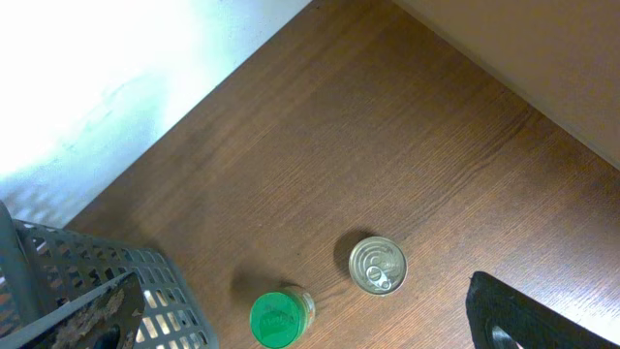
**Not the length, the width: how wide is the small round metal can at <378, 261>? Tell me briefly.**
For the small round metal can at <378, 261>, the width is 0.074 m.

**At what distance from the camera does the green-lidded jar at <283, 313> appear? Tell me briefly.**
The estimated depth of the green-lidded jar at <283, 313> from the camera is 0.379 m.

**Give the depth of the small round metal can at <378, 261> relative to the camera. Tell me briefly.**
Measured from the camera, the small round metal can at <378, 261> is 0.418 m away.

